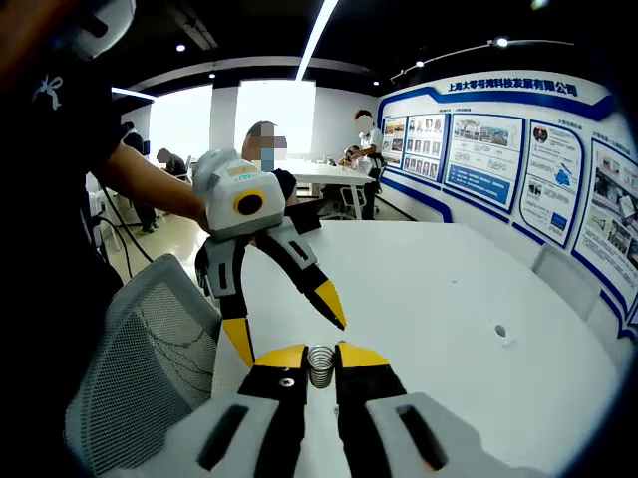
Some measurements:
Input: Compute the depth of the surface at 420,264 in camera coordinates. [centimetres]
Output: 59.8
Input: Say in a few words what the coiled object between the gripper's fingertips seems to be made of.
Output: Shiny metal
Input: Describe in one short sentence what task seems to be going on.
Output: A gripper is holding a small metal spring over a white table while a person holds a second gripper nearby.
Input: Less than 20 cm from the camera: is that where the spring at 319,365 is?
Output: yes
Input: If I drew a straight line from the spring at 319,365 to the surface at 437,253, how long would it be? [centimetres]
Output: 70.8
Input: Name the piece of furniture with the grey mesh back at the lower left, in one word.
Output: Chair
